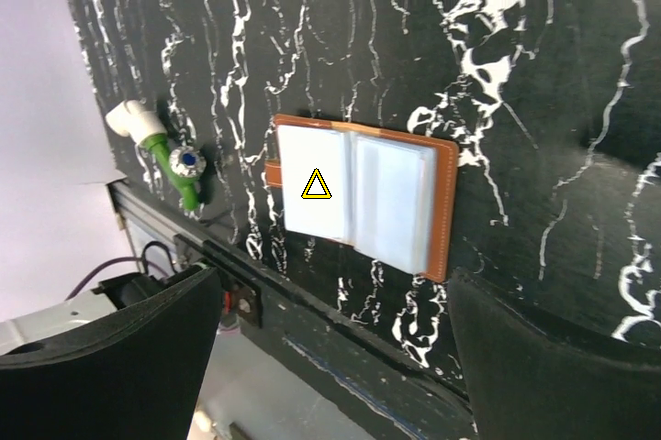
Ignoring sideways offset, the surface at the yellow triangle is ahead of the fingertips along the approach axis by 15 centimeters.
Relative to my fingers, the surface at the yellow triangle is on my left.
